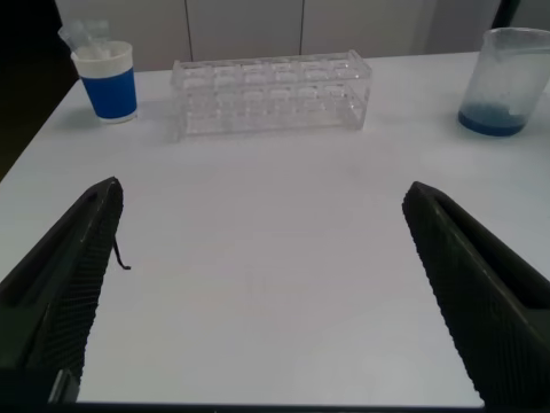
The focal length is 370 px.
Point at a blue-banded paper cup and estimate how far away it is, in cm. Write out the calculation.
Position in the image: (105, 73)
Edge pixels: (103, 59), (121, 120)
Span in the image = sqrt((121 - 103)^2 + (120 - 59)^2) = 64 px
Physical span: about 8.3 cm
Distance = focal length * physical span / span in the image = 370 * 8.3 / 64 = 48.0 cm
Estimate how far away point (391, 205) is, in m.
0.359
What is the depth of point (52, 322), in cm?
7.1
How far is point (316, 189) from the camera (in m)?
0.383
